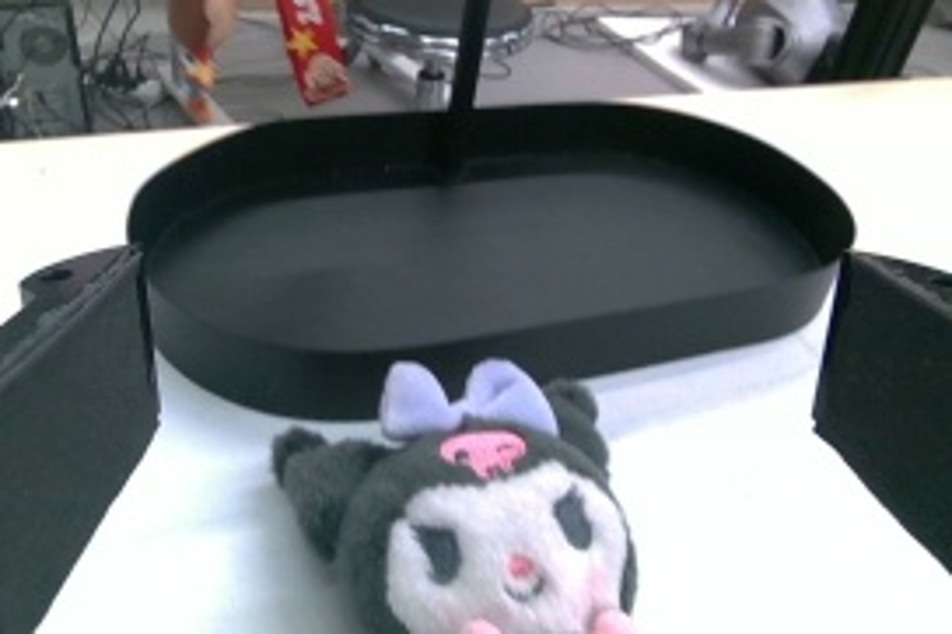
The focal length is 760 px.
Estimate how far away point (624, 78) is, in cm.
232.9
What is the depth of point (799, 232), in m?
0.349
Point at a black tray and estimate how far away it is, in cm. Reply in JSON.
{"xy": [586, 236], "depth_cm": 33.7}
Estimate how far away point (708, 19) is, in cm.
241.4
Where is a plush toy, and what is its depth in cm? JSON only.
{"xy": [463, 516], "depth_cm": 15.0}
